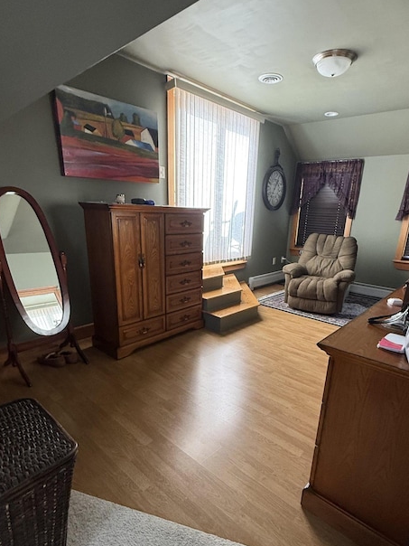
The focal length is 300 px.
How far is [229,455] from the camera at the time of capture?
151cm

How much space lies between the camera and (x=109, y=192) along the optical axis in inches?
116

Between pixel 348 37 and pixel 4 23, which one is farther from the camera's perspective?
pixel 348 37

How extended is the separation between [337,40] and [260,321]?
2.58m

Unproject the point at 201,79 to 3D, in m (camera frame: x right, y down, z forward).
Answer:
(-0.01, -1.93, 3.34)

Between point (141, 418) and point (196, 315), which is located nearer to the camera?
point (141, 418)

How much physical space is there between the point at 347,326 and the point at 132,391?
1519mm

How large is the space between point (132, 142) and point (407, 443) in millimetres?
3018

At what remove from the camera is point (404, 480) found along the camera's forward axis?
944 millimetres

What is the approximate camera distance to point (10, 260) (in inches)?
90.5

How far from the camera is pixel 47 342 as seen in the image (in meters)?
2.58

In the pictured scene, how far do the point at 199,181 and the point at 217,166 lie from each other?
388mm

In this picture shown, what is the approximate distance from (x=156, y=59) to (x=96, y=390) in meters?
2.84

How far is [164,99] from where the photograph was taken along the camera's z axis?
10.7 ft

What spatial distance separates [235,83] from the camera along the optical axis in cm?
340

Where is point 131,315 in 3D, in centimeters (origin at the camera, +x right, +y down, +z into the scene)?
(-62, 39, 261)

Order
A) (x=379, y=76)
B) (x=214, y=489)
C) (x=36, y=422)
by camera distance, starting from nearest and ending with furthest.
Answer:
(x=36, y=422)
(x=214, y=489)
(x=379, y=76)

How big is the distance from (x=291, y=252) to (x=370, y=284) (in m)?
1.46

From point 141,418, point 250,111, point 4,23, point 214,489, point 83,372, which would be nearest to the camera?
point 4,23

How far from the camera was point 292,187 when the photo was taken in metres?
5.39

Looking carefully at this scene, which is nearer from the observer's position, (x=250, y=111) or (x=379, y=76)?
(x=379, y=76)

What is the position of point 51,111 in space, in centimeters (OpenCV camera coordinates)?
(-116, -120, 255)

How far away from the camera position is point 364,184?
15.5 ft
